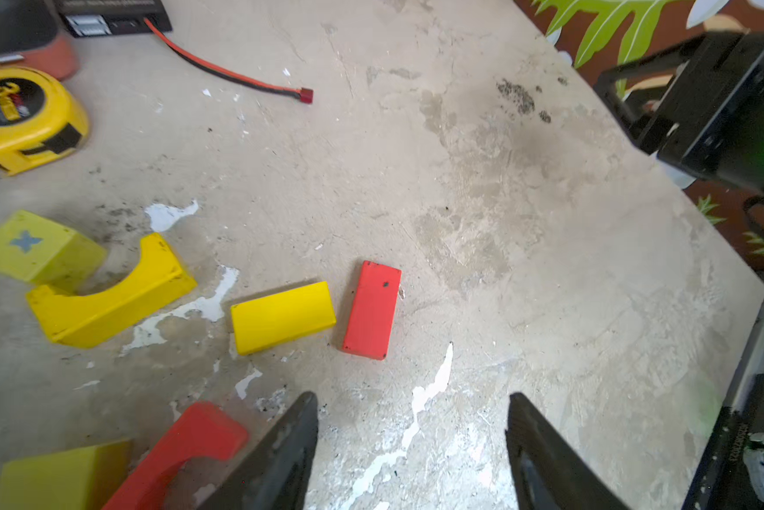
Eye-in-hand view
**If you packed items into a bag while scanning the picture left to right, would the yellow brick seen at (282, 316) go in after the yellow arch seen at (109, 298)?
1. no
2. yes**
2.

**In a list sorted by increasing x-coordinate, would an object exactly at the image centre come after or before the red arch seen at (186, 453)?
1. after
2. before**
1.

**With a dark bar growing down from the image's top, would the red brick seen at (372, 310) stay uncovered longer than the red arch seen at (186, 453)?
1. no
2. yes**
1.

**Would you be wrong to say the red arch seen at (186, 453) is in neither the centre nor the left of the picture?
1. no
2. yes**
2.

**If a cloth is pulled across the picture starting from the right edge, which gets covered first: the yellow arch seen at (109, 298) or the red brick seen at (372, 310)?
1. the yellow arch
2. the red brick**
2.

